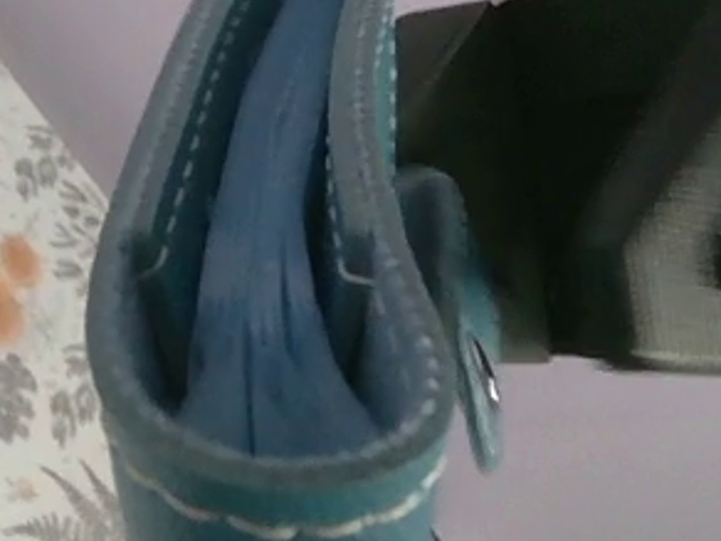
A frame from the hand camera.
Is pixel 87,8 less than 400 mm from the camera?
Nope.
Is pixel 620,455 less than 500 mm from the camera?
Nope.
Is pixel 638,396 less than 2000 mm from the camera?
Yep.
